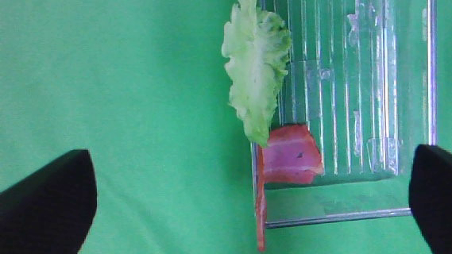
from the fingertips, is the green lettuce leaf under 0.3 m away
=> yes
